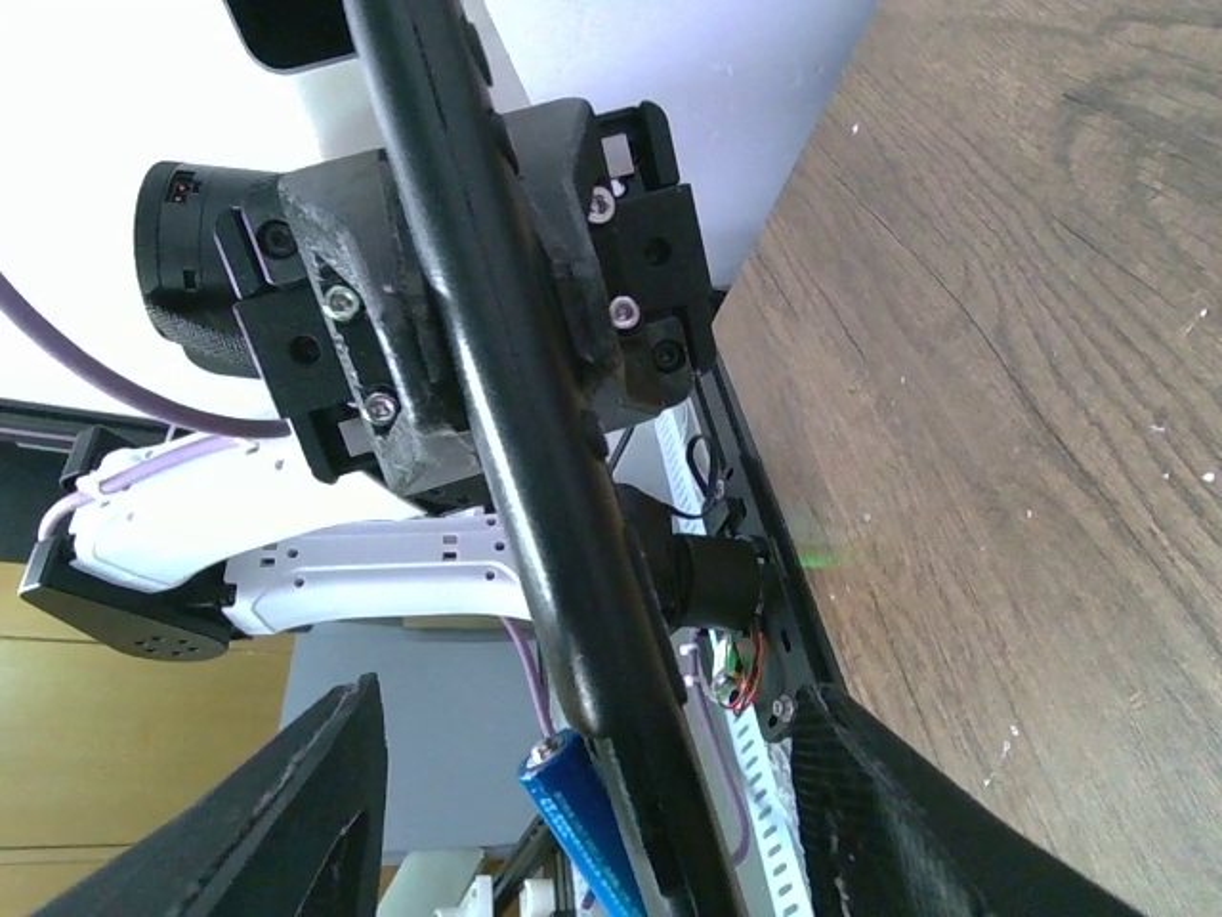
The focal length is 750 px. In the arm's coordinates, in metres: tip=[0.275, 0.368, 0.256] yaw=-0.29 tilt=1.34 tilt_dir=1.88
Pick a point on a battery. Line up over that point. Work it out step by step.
Battery: pixel (573, 812)
Where the gripper would land: (619, 727)
Offset right in the picture ~ -0.008 m
Offset up in the picture ~ -0.010 m
Picture right, in the arm's axes = (cos(yaw), sin(yaw)) = (cos(-0.29), sin(-0.29)) = (0.958, -0.286)
Picture up, in the arm's axes = (-sin(yaw), cos(yaw)) = (0.286, 0.958)
Move = offset right * picture right + offset up * picture up = -0.008 * (0.958, -0.286) + (-0.010) * (0.286, 0.958) = (-0.011, -0.007) m
Goal = tip + move = (0.275, 0.368) + (-0.011, -0.007) = (0.264, 0.361) m
Distance to move = sqrt((-0.011)**2 + (-0.007)**2) = 0.013 m
Lined up already (within 0.02 m)? 0.013 < 0.02, so yes
